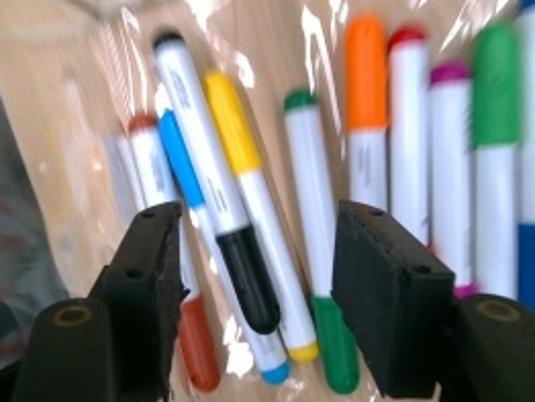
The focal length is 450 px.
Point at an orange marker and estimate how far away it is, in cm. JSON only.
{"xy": [364, 35], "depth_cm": 17.6}
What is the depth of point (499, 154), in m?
0.168
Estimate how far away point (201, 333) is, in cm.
20.5
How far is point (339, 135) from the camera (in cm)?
19.5
